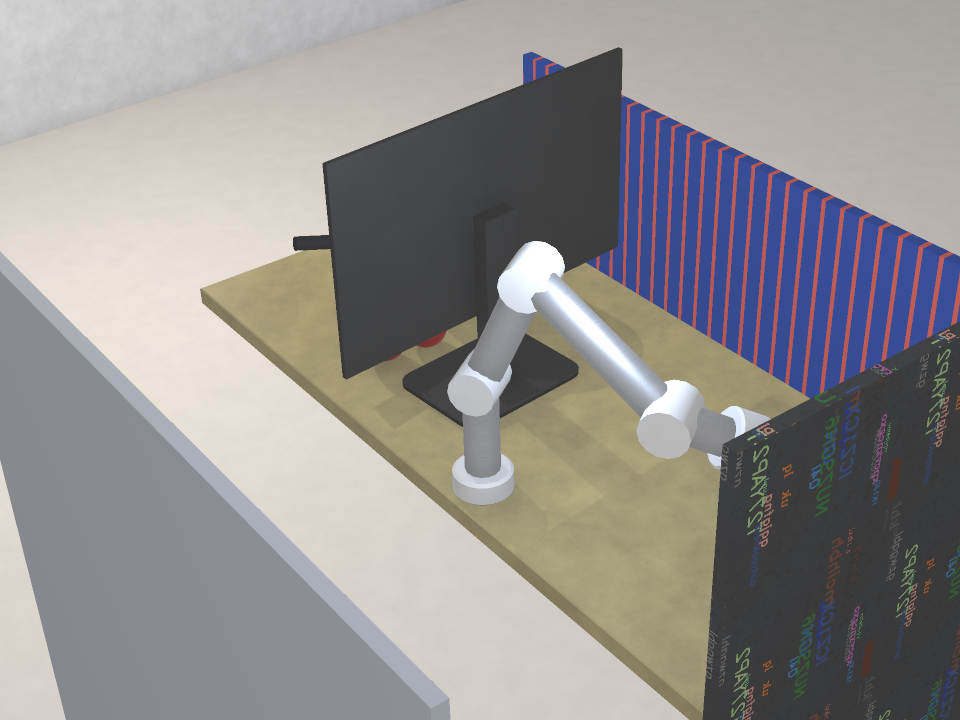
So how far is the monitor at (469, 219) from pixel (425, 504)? 4.2 ft or so.
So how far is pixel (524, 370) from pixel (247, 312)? 1.5 ft or so.
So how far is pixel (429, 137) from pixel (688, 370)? 1.8 ft or so.
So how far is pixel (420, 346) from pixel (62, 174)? 8.6 ft or so.
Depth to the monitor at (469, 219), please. The camera is 6.8 ft from the monitor at (469, 219).
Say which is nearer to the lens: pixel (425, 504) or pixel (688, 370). That would be pixel (688, 370).
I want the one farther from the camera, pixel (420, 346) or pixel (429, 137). Pixel (420, 346) is farther.
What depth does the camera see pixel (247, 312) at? 7.9 ft.
